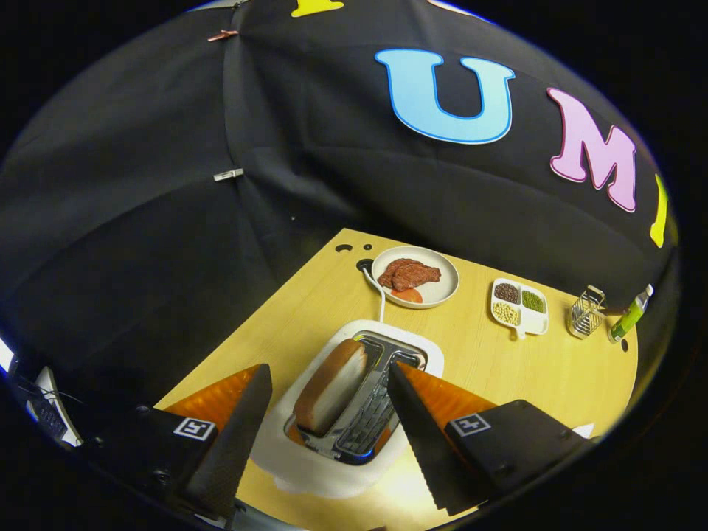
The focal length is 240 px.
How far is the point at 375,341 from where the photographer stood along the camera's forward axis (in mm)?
230

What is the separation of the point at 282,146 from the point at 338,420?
30.82 inches

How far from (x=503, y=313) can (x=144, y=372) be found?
1053 millimetres

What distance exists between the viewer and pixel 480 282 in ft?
1.76

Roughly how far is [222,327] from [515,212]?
104.3 cm

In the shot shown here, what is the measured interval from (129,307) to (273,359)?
0.52 m

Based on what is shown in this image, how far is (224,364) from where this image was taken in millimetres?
350

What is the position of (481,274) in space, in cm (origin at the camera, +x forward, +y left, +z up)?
(56.2, -33.1, -2.4)

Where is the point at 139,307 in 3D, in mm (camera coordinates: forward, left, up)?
(489, 625, -134)

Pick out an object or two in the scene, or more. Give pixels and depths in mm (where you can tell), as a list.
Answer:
- small white divided dish [520,328]: 394 mm
- white cord [377,291]
- small wire metal holder [586,313]
- round pale plate [442,291]: 505 mm
- white toaster [324,464]
- light wooden table [516,369]: 333 mm

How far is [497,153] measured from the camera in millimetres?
430

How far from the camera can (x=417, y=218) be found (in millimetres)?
650

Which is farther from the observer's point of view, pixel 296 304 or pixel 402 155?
pixel 402 155

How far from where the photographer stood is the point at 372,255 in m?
0.64

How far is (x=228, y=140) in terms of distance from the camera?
0.62 m

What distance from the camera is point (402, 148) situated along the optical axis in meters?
0.53

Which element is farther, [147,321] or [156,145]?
[147,321]
